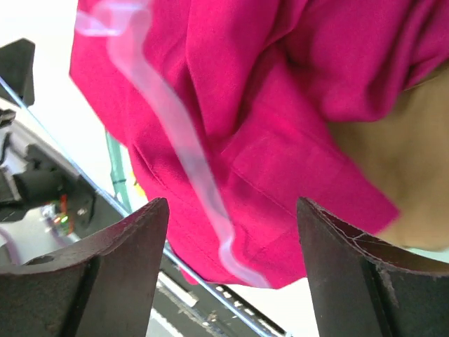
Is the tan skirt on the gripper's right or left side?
Right.
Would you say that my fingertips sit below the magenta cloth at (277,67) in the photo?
Yep.
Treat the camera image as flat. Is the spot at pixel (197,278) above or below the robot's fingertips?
Below.
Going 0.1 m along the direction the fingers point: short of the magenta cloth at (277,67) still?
Nope.
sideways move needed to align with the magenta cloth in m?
Right: 0.028 m.
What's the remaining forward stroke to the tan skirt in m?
~0.029 m.
